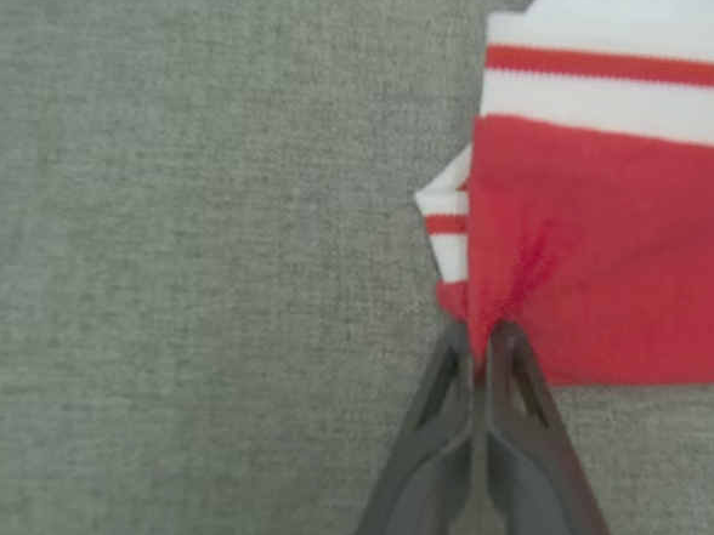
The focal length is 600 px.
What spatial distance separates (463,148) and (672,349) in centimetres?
5.1

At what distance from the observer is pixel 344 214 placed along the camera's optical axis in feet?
0.34

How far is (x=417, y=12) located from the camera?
11.6cm

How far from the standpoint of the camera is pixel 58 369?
0.10 m

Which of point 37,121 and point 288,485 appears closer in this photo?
point 288,485

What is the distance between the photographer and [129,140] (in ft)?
0.37

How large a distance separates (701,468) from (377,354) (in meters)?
0.06

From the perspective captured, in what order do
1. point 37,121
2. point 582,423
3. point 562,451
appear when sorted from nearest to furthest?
point 562,451
point 582,423
point 37,121

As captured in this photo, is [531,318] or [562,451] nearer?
[562,451]

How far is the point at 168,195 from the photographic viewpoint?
10.8cm

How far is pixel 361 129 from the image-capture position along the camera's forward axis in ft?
0.36

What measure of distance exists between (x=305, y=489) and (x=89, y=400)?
3.6 centimetres

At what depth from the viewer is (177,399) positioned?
99 mm

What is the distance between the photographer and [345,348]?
0.10 metres

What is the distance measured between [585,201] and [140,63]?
84mm

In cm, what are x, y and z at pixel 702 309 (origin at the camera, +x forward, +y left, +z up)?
(9.3, -5.9, -0.7)

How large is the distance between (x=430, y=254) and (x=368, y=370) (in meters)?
0.02

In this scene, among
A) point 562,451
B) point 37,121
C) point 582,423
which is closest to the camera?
point 562,451

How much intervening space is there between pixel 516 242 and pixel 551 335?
1.7 cm

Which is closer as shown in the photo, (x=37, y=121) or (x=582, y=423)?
(x=582, y=423)

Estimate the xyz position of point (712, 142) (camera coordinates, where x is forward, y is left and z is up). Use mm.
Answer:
(97, -63, 23)

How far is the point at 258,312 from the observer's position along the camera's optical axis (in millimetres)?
101

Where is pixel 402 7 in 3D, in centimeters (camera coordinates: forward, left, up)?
(11.7, -0.9, 5.1)
